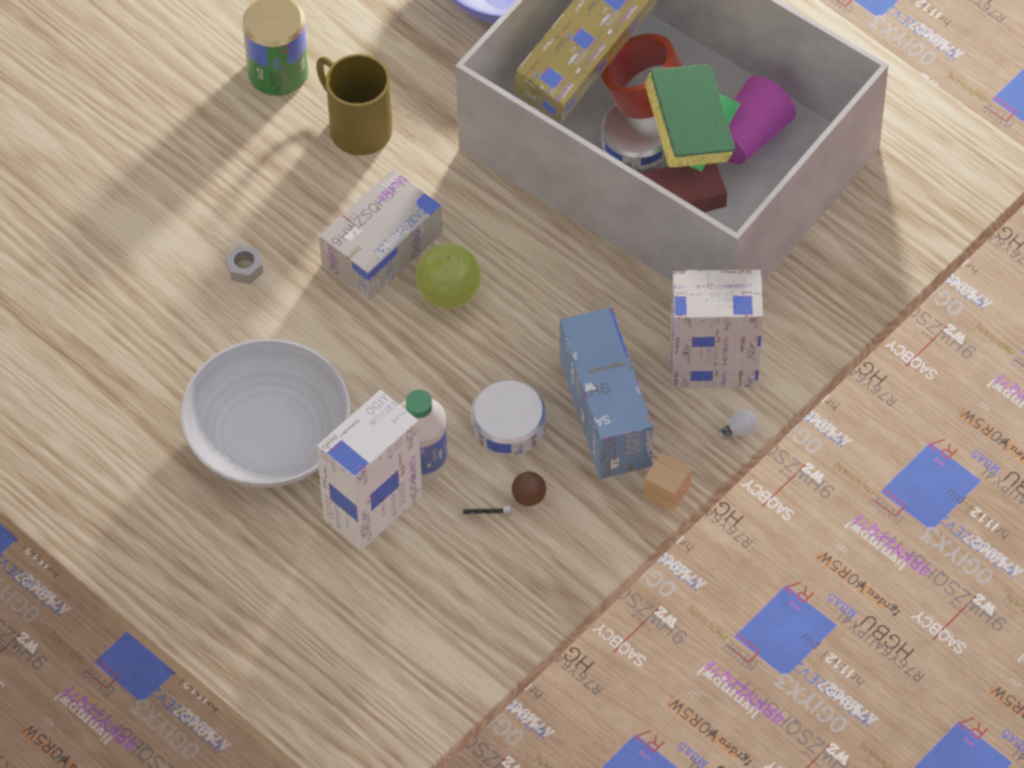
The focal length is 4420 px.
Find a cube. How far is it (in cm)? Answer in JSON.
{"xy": [667, 481], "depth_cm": 496.1}
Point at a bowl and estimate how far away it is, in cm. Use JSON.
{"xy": [263, 411], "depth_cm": 505.4}
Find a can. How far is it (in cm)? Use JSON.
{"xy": [508, 417], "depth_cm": 501.1}
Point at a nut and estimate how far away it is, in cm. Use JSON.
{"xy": [244, 256], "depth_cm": 515.9}
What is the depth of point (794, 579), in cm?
586.7
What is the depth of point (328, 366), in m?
5.029
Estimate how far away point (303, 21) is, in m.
5.212
